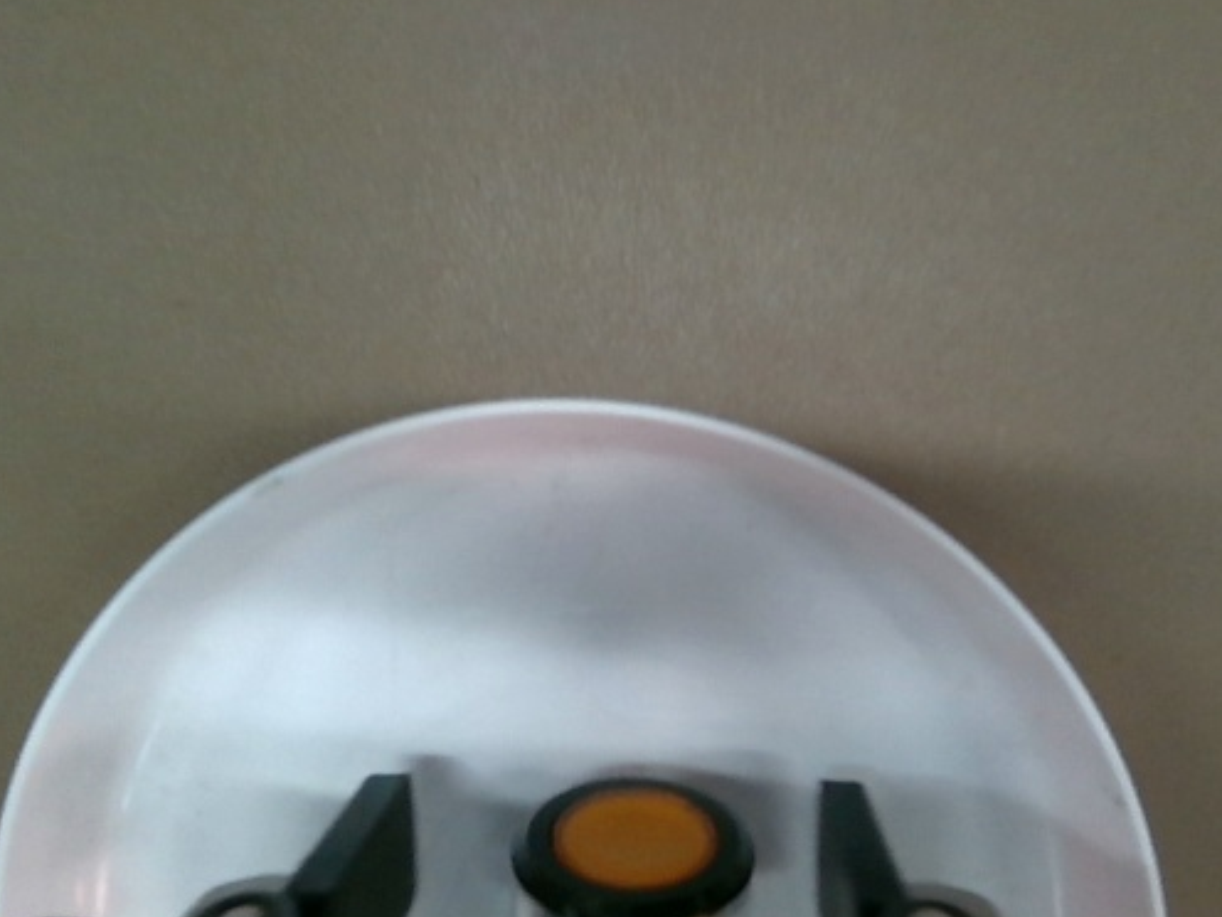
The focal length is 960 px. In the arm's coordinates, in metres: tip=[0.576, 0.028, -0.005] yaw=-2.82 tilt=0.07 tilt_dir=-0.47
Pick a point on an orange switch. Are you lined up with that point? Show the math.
Orange switch: at (631, 871)
Going straight down, the gripper lands at: (620, 824)
Offset right in the image ~ 0.004 m
Offset up in the image ~ 0.003 m
Image right, in the arm's axes = (cos(yaw), sin(yaw)) = (cos(-2.82), sin(-2.82)) = (-0.949, -0.316)
Image up, in the arm's axes = (-sin(yaw), cos(yaw)) = (0.316, -0.949)
Move = offset right * image right + offset up * image up = 0.004 * (-0.949, -0.316) + 0.003 * (0.316, -0.949) = (-0.003, -0.004) m
New position = tip + move = (0.576, 0.028) + (-0.003, -0.004) = (0.573, 0.024) m
Length of the move = sqrt((-0.003)**2 + (-0.004)**2) = 0.005 m
Lined up (within 0.02 m)? 0.005 < 0.02, so yes
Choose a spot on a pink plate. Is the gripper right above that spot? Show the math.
Pink plate: at (506, 548)
Going straight down, the gripper lands at: (620, 824)
Offset right in the image ~ -0.017 m
Offset up in the image ~ 0.049 m
Image right, in the arm's axes = (cos(yaw), sin(yaw)) = (cos(-2.82), sin(-2.82)) = (-0.949, -0.316)
Image up, in the arm's axes = (-sin(yaw), cos(yaw)) = (0.316, -0.949)
Move = offset right * image right + offset up * image up = -0.017 * (-0.949, -0.316) + 0.049 * (0.316, -0.949) = (0.032, -0.041) m
New position = tip + move = (0.576, 0.028) + (0.032, -0.041) = (0.608, -0.013) m
Length of the move = sqrt(0.032**2 + (-0.041)**2) = 0.052 m
Lined up (within 0.02 m)? 0.052 >= 0.02, so no
